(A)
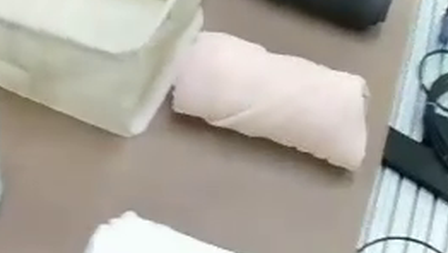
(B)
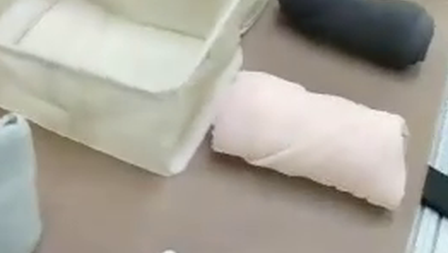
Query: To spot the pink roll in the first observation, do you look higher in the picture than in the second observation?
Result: Yes
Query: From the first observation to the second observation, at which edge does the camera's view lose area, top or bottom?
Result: Bottom
